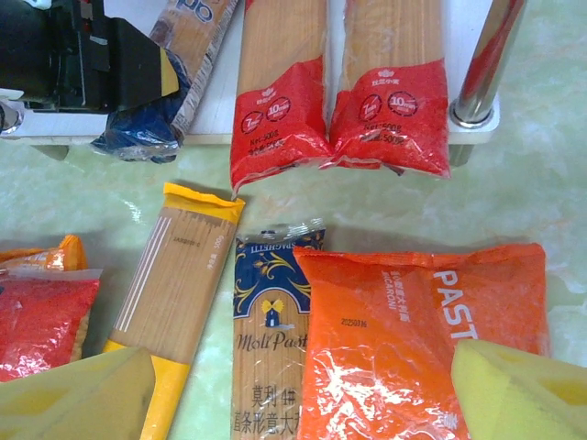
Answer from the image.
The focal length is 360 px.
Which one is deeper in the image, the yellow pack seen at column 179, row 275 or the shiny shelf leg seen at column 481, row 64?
the yellow pack
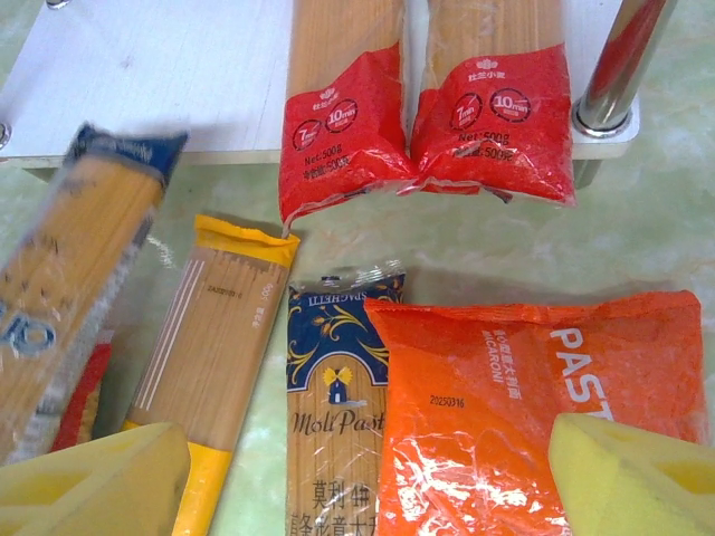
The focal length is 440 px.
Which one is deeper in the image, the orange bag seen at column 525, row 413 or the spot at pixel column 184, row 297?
the spot at pixel column 184, row 297
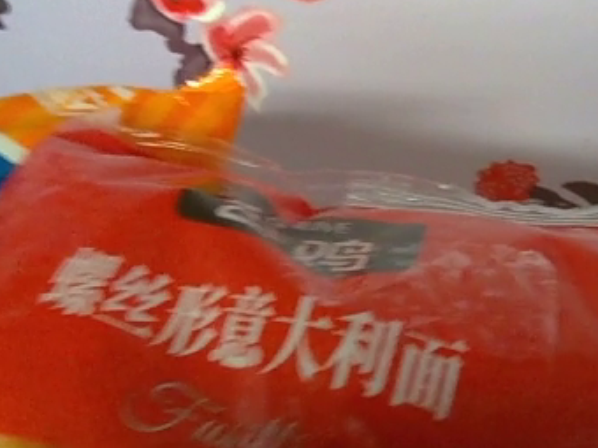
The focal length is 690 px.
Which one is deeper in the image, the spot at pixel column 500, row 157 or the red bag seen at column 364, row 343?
the spot at pixel column 500, row 157
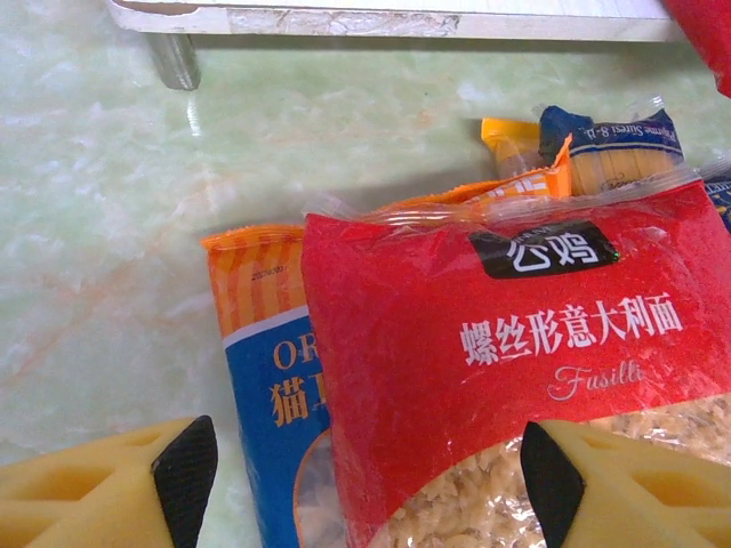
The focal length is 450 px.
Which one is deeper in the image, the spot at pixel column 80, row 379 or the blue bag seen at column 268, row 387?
the spot at pixel column 80, row 379
